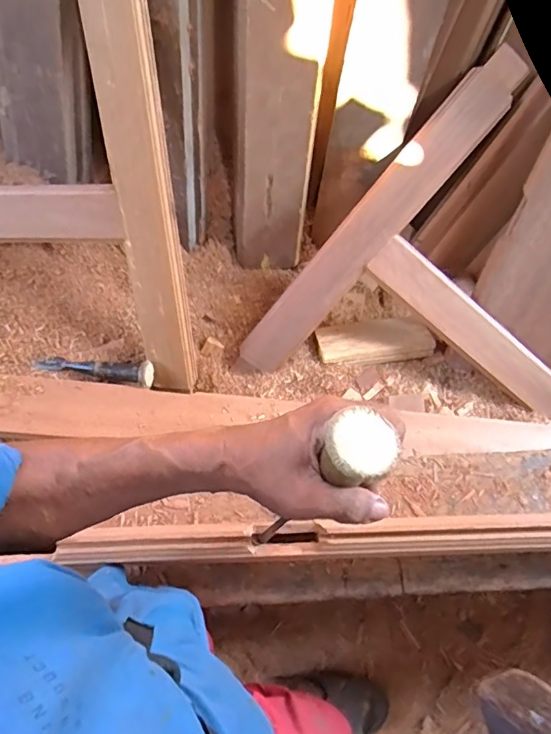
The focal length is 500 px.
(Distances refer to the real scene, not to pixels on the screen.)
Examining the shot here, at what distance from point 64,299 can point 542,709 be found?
903 mm

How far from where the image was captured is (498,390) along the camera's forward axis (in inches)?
40.28

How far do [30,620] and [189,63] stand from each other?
0.738 meters

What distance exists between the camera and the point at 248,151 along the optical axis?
2.793 ft

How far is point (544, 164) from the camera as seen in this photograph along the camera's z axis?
81.6 centimetres

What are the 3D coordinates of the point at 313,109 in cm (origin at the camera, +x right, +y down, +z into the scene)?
(6.2, -41.8, 81.6)

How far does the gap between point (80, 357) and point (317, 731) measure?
68.7cm

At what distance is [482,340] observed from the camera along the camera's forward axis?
3.115ft

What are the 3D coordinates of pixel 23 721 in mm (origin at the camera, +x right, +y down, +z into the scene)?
(-121, 170, 241)

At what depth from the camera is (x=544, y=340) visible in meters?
0.964

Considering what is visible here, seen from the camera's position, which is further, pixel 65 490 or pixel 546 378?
pixel 546 378

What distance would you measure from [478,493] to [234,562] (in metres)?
0.338

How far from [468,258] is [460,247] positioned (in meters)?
0.036

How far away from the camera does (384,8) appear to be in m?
0.712

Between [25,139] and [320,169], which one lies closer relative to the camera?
[25,139]

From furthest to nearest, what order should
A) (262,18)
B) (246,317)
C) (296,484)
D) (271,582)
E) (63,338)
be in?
(246,317) > (63,338) > (262,18) > (271,582) > (296,484)

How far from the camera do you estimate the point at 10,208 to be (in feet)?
2.558

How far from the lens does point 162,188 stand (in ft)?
2.466

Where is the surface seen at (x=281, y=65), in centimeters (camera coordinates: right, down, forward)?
(0.8, -45.4, 75.6)

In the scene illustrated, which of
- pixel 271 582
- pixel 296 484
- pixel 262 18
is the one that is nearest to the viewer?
pixel 296 484

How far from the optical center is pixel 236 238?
975 millimetres

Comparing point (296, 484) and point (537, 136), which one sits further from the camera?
point (537, 136)

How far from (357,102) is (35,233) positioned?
56.3cm
